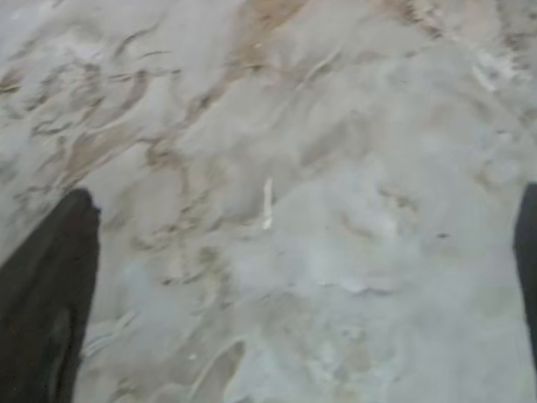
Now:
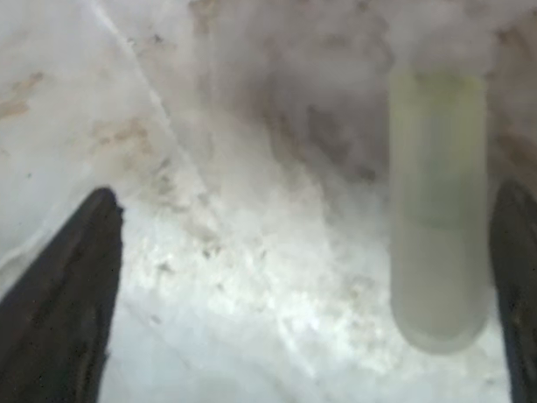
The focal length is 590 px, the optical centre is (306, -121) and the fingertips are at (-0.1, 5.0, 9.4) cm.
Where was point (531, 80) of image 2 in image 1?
out of view
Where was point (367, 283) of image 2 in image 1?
[519, 35]
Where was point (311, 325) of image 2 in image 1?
[491, 64]
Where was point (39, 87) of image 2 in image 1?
out of view
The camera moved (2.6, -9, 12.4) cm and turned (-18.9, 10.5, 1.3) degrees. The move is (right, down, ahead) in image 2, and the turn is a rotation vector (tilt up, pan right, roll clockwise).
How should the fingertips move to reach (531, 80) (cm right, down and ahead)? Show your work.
Match in image 1: out of view, so can't triangulate
Estimated depth ≈ 9.6 cm
Right of the camera ≈ 3.7 cm
Down from the camera ≈ 3.0 cm
Offset = (right, down, depth) - fingertips = (3.7, 3.0, 9.6) - (-0.1, 5.0, 9.4) = (3.8, -2.0, 0.2) cm
Would closing now pinch that exact spot? maybe
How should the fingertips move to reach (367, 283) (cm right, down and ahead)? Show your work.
Match in image 1: (519, 35)
Lens distortion: small
With the camera's turn undone = (519, 35) rotated by (18.9, -10.5, -1.3) degrees = (399, -170)
Disparity in y = -170 - 283 = -453 px
Pixels from centre = -170 - (-121) = -49 px
Depth = (focal length × move down - pixels from centre × move ahead) / disparity = (590 × (-9) - (-49) × 12.4) / (-453) = (-5310 - (-607.6)) / (-453) = -4702.4 / (-453) = 10.4 cm
Right of the camera ≈ 1.1 cm
Down from the camera ≈ 6.7 cm
Offset = (right, down, depth) - fingertips = (1.1, 6.7, 10.4) - (-0.1, 5.0, 9.4) = (1.2, 1.7, 1.0) cm
Would closing now pinch that exact spot? no
